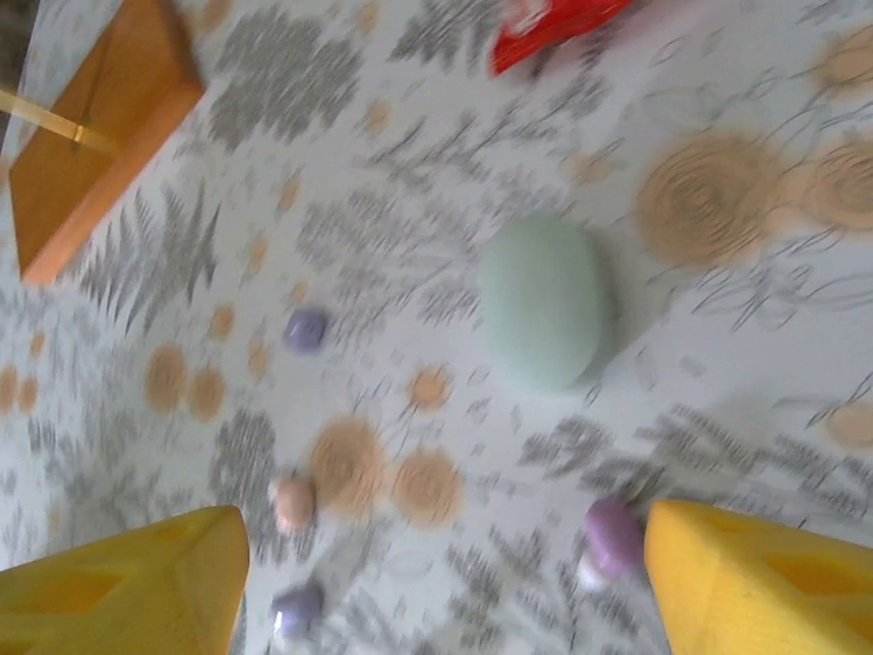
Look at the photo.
Suppose the purple earbud near (x=610, y=535) stays put and the gripper edges left from the camera's view. Does the gap between them shrink?
a: yes
b: no
b
Of the gripper's left or right sides in the wrist camera view, which one lacks the purple earbud near (x=610, y=535)?
a: right
b: left
b
